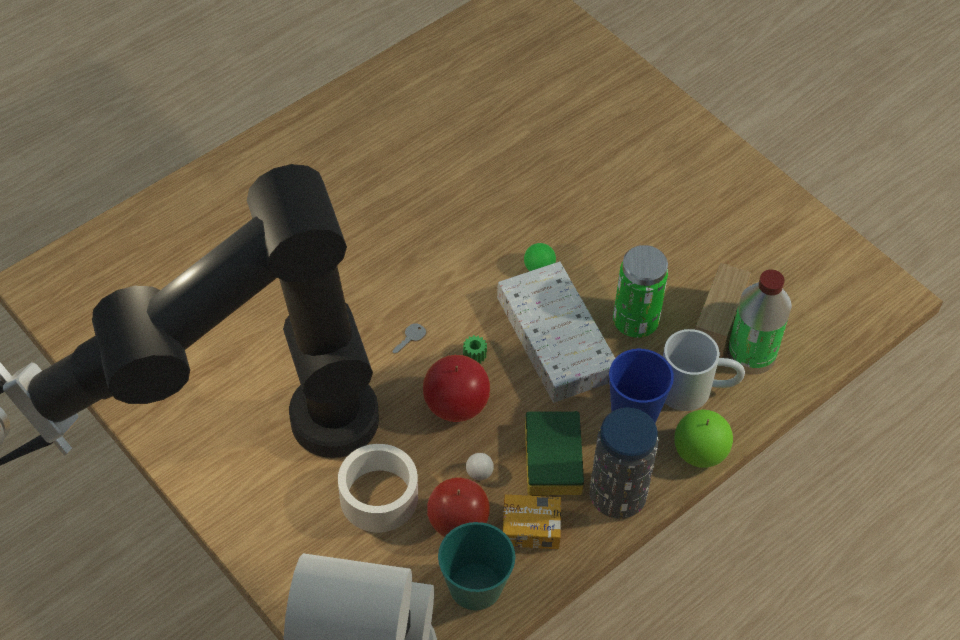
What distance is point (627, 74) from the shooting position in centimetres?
237.8

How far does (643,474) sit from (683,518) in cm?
104.0

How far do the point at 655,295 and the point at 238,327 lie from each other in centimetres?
54.2

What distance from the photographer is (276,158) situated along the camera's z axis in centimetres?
227.2

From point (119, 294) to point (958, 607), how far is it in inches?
68.01

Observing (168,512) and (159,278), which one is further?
(168,512)

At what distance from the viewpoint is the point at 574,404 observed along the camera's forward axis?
2.043m

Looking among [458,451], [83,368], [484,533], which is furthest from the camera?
[458,451]

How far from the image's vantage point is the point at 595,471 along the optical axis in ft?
6.234

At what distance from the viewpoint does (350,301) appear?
2.130 metres

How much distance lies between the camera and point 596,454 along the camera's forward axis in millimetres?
1877

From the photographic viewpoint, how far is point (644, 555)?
283.5 centimetres

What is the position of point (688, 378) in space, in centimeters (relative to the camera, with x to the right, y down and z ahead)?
(25.6, 7.2, 198.0)

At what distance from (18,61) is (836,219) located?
6.580 ft

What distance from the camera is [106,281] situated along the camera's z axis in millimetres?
2142

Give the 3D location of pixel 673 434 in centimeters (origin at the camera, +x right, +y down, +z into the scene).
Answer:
(24.2, 14.3, 202.0)

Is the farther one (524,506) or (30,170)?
(30,170)

